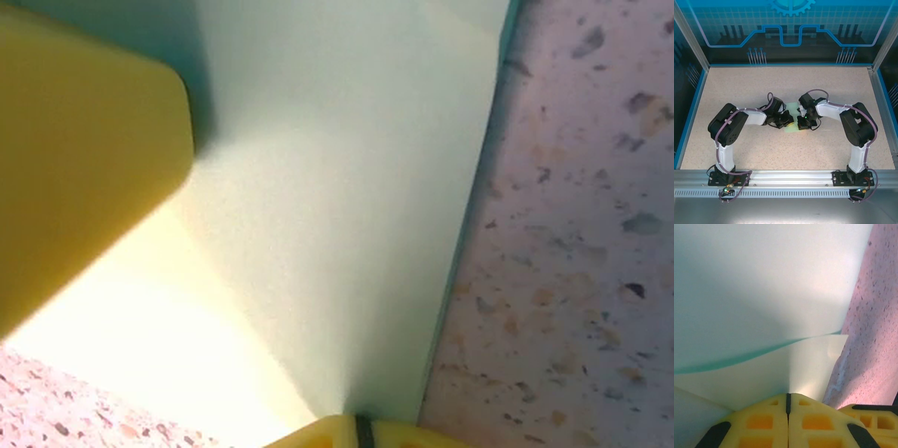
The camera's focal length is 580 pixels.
**Question:** Say how far the tool tip is from the sheet @ x=348, y=92. Tell me briefly.
**Answer:** About 5.6cm.

